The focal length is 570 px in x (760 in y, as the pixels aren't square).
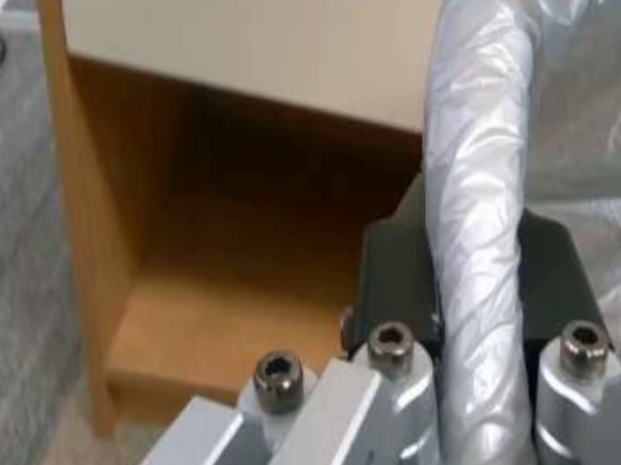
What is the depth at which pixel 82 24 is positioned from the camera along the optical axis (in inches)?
12.67

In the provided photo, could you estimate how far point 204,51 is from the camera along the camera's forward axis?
0.320m

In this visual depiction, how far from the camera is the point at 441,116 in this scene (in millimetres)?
111

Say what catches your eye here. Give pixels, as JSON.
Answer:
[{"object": "garbage bag", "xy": [478, 223]}]

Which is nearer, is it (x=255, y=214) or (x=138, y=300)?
(x=138, y=300)

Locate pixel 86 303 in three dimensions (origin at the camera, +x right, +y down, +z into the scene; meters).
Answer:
(-0.155, 0.037, 0.428)

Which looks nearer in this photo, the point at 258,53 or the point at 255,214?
the point at 258,53

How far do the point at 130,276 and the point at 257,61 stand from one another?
0.231 m

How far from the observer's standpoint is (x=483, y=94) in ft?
0.352

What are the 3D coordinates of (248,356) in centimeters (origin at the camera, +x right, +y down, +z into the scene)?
(-4.9, 7.6, 48.0)

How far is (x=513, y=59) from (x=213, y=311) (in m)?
0.418

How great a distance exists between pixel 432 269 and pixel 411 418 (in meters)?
0.026

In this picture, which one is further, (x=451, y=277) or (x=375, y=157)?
(x=375, y=157)

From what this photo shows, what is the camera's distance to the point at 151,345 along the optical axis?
0.475 meters

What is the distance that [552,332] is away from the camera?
0.093 m

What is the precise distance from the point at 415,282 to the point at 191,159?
53.4 centimetres

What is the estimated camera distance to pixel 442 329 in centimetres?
9.9

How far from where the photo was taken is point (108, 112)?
399 millimetres
